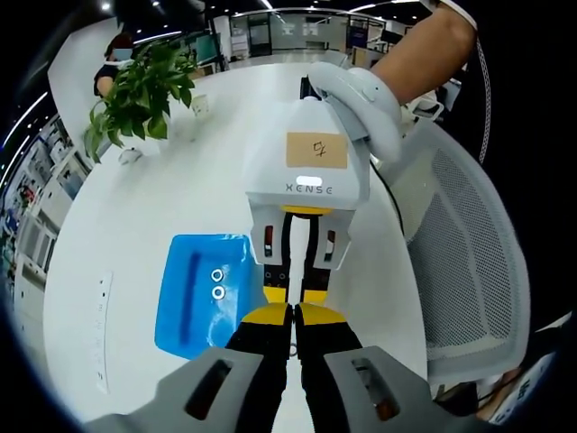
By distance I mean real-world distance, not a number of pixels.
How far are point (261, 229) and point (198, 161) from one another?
376mm

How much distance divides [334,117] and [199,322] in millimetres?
285

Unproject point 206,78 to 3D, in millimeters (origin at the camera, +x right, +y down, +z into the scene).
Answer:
(-686, -1103, 1094)

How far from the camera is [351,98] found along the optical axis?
0.249ft

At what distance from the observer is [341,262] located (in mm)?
158

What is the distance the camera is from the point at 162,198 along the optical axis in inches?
14.19

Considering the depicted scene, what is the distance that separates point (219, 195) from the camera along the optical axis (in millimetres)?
355

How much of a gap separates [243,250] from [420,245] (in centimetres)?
31.5

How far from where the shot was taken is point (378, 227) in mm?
301

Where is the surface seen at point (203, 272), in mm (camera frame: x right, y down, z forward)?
(-138, 86, 263)

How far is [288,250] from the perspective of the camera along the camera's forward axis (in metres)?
0.169

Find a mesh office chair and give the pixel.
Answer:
(469, 253)

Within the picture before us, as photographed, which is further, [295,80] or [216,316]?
[295,80]

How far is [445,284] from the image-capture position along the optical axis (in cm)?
22.8

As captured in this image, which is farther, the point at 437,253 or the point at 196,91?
the point at 196,91

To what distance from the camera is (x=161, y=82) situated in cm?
30.8

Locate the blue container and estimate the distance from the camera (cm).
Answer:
(180, 334), 20.1 cm

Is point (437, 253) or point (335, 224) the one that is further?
point (437, 253)

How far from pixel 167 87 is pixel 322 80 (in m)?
0.503
